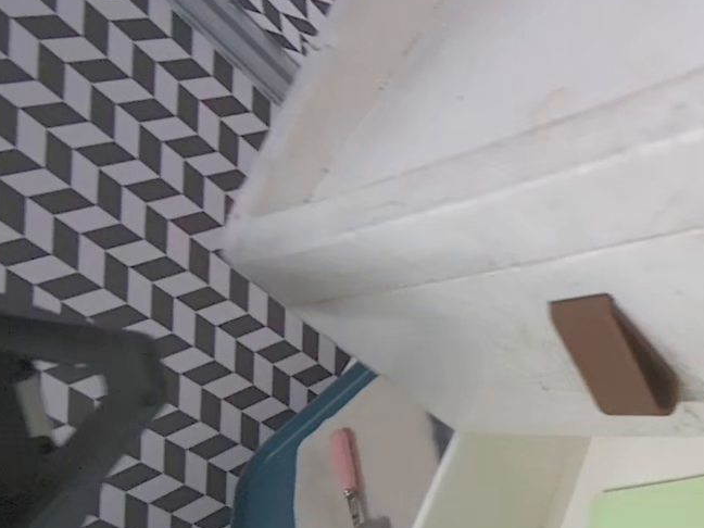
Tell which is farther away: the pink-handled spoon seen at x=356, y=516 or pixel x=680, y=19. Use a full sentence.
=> Looking at the pink-handled spoon seen at x=356, y=516 and pixel x=680, y=19, the one further back is the pink-handled spoon seen at x=356, y=516.
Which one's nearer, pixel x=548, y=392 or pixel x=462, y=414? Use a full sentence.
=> Between pixel x=548, y=392 and pixel x=462, y=414, the one closer to the camera is pixel x=548, y=392.
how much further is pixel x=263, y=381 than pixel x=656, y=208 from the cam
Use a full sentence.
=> From the viewpoint, pixel x=263, y=381 is farther than pixel x=656, y=208 by approximately 26.0 in.
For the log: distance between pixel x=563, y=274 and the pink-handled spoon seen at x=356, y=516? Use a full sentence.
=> Pixel x=563, y=274 and the pink-handled spoon seen at x=356, y=516 sit about 16.9 in from each other.
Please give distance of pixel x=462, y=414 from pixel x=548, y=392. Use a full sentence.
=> A string stretched from pixel x=462, y=414 to pixel x=548, y=392 would measure 2.1 in.
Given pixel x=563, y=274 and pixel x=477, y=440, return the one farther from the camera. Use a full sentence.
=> In this photo, of pixel x=563, y=274 and pixel x=477, y=440, the more distant one is pixel x=477, y=440.
